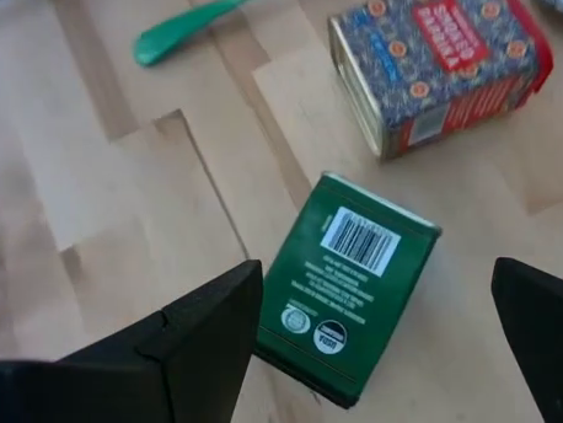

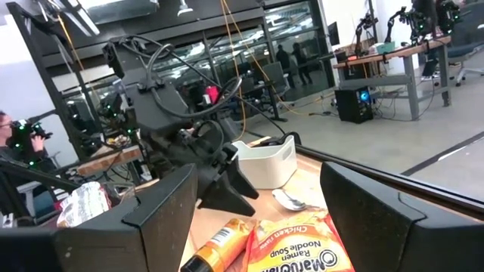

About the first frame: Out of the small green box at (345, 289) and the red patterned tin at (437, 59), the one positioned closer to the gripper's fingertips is the small green box.
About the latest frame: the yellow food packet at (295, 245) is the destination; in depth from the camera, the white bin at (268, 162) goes closer
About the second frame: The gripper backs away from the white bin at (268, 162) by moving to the left.
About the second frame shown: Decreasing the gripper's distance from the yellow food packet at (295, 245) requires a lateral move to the right.
